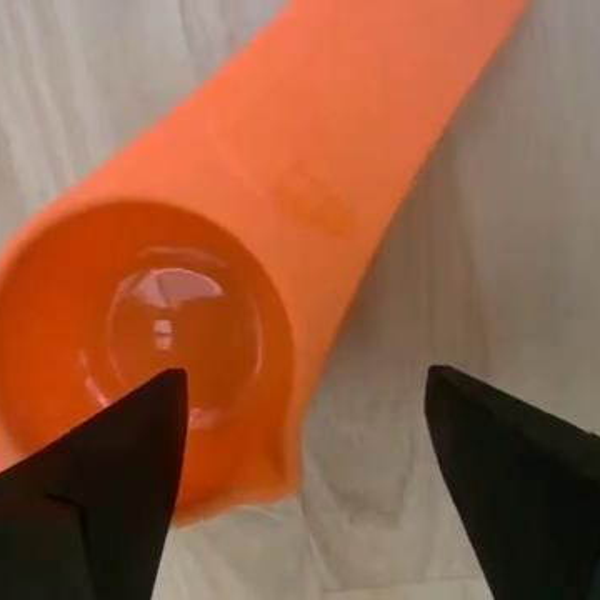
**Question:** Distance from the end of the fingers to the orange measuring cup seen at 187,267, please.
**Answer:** 3.7 cm

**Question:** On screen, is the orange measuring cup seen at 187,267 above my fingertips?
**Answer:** yes

